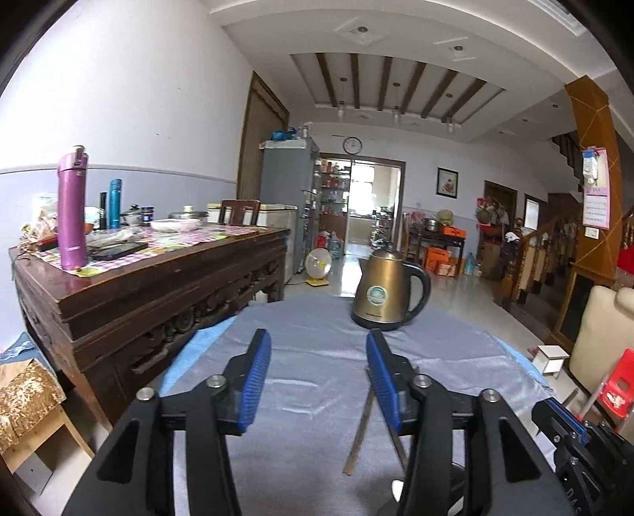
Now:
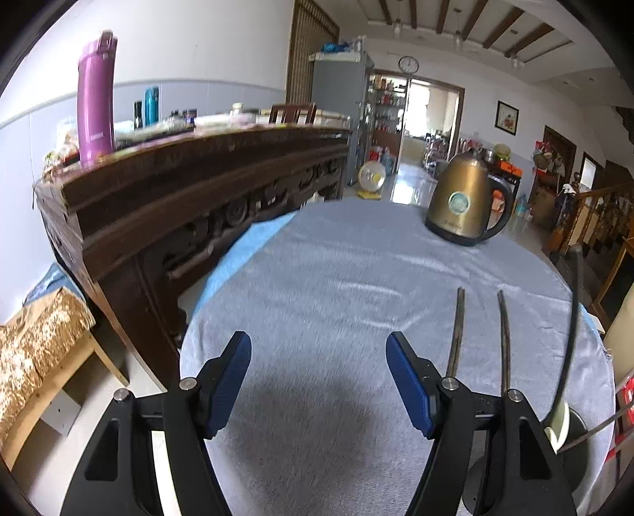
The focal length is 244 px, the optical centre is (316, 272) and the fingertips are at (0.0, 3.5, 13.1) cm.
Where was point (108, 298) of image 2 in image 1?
[91, 386]
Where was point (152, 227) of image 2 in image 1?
[121, 335]
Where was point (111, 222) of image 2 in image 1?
[92, 331]
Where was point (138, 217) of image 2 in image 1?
[112, 327]
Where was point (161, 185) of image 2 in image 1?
[126, 302]
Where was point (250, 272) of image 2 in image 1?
[196, 372]
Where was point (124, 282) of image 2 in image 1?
[101, 374]
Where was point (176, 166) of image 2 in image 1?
[137, 289]
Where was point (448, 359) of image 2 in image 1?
[356, 432]
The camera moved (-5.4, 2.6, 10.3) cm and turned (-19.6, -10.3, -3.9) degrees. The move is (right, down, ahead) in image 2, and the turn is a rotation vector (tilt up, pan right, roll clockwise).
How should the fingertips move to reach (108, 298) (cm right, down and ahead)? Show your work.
Match in image 1: (91, 386)
Lens distortion: too large to triangulate
Estimated depth ≈ 20.4 cm
Right of the camera ≈ -24.1 cm
Down from the camera ≈ 3.0 cm
Offset = (right, down, depth) - fingertips = (-24.1, 3.0, 20.4) - (0.0, 3.5, 13.1) = (-24.1, -0.5, 7.3) cm
Between the fingers? no
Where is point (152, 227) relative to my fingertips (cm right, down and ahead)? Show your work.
Match in image 1: (121, 335)
Lens distortion: too large to triangulate
Estimated depth ≈ 24.3 cm
Right of the camera ≈ -19.9 cm
Down from the camera ≈ -5.5 cm
Offset = (right, down, depth) - fingertips = (-19.9, -5.5, 24.3) - (0.0, 3.5, 13.1) = (-19.9, -9.0, 11.2) cm
Between the fingers? no
